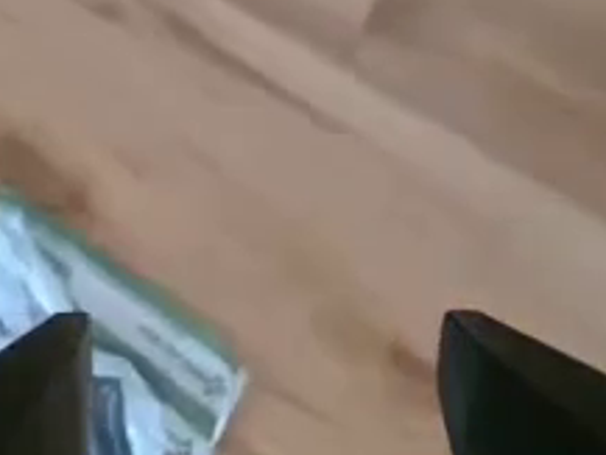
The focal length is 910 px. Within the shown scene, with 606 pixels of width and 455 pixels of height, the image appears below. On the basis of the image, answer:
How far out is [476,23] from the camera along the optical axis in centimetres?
17.8

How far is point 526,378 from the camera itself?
0.290ft

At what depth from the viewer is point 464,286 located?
0.19m

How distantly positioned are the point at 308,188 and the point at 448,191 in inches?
1.18

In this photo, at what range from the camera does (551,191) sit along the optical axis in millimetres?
179

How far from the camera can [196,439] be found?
0.720 feet

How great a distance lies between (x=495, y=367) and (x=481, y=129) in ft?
0.32

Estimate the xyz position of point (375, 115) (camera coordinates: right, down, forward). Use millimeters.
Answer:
(14, -23, 189)

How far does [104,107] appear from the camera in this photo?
8.40 inches

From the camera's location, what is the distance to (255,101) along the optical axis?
0.20m

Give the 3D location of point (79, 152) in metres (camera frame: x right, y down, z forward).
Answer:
(-0.056, -0.019, 0.219)

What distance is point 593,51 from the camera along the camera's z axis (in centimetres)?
17.1

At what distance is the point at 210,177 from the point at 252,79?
0.081ft

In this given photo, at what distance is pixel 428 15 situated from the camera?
0.593 ft

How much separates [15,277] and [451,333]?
0.15 m

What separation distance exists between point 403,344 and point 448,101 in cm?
5.2

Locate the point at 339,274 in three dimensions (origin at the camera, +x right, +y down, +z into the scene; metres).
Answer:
(0.007, 0.010, 0.199)

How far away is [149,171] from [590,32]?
0.10 metres
